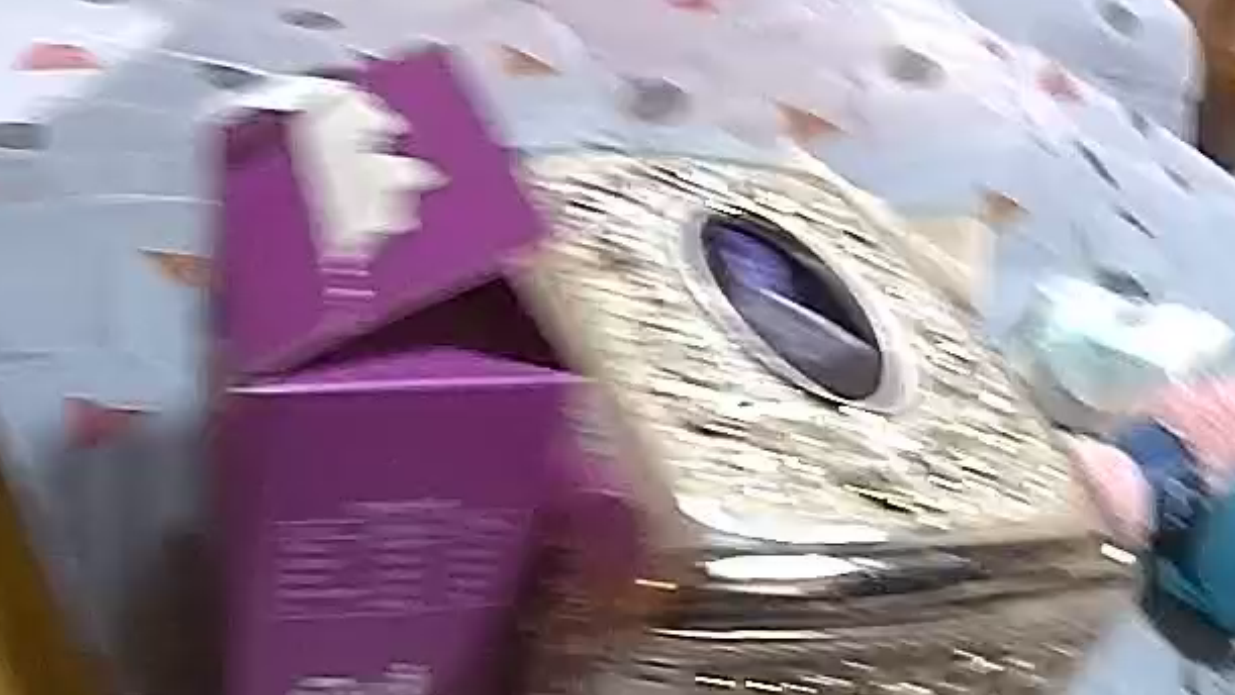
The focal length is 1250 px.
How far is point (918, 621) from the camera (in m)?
0.219
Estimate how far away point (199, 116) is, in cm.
55.0
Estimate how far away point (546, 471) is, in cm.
22.7
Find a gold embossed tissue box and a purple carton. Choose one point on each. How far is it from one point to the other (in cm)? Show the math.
Gold embossed tissue box: at (829, 568), depth ≈ 21.3 cm
Purple carton: at (391, 403), depth ≈ 20.7 cm
Offset across the image ≈ 8.2 cm
Depth offset = 21.3 - 20.7 = 0.6 cm
Distance = √(offset across the image² + depth offset²) = √(8.2² + 0.6²) = 8.2 cm
